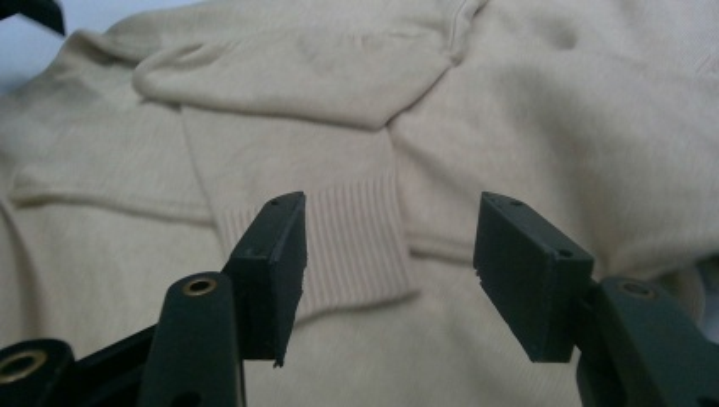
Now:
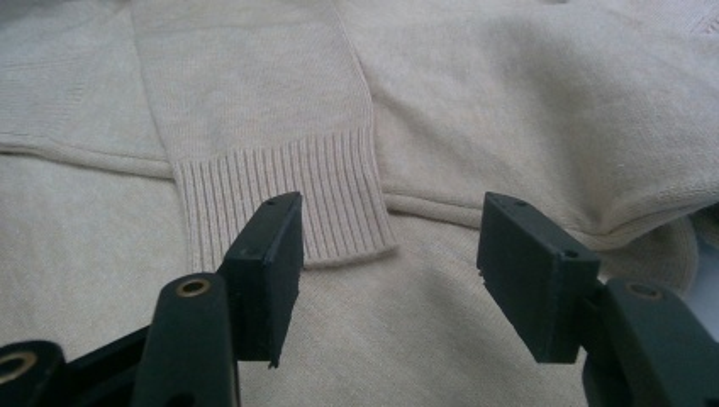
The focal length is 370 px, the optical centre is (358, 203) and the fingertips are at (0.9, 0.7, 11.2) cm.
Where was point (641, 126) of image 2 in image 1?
[641, 178]
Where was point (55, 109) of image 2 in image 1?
[110, 161]
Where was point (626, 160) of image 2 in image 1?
[628, 210]
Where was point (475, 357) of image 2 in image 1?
[494, 394]
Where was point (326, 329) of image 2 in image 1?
[357, 365]
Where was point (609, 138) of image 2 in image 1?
[612, 188]
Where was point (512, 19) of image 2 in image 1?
[522, 66]
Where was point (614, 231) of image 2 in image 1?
[622, 274]
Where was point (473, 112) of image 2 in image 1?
[488, 157]
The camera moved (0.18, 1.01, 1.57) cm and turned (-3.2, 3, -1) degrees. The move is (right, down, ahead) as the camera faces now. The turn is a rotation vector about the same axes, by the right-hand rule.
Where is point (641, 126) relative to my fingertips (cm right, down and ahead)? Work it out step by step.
Match in image 1: (641, 178)
Lens distortion: small
With the camera's turn undone = (641, 178) rotated by (3.2, -3, 1) degrees = (613, 163)
Disparity in y = 163 - 126 = 37 px
Pixels from centre = 163 - 203 = -40 px
Depth = (focal length * move down - pixels from centre * move ahead) / disparity = (370 * 1.01 - (-40) * 1.57) / 37 = (373.7 - (-62.8)) / 37 = 436.5 / 37 = 11.8 cm
Right of the camera = (x - centre x) * depth / focal length = (641 - 358) * 11.8 / 370 = 9.0 cm
Down from the camera = (y - centre y) * depth / focal length = (126 - 203) * 11.8 / 370 = -2.5 cm
Offset = (right, down, depth) - fingertips = (9.0, -2.5, 11.8) - (0.9, 0.7, 11.2) = (8.1, -3.2, 0.6) cm
Would the fingertips close on that exact spot? no
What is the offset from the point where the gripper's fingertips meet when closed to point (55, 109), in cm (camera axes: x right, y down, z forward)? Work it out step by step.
Match in image 1: (110, 161)
Lens distortion: small
With the camera's turn undone = (110, 161) rotated by (3.2, -3, 1) degrees = (80, 133)
Disparity in x = 80 - 55 = 25 px
Pixels from centre = 80 - 358 = -278 px
Depth = (focal length * move right - pixels from centre * move ahead) / disparity = (370 * 0.18 - (-278) * 1.57) / 25 = (66.6 - (-436.46)) / 25 = 503.06 / 25 = 20.1 cm
Right of the camera: about -16.7 cm
Down from the camera: about -5.2 cm
Offset = (right, down, depth) - fingertips = (-16.7, -5.2, 20.1) - (0.9, 0.7, 11.2) = (-17.6, -5.9, 8.9) cm
Would the fingertips close on that exact spot? no
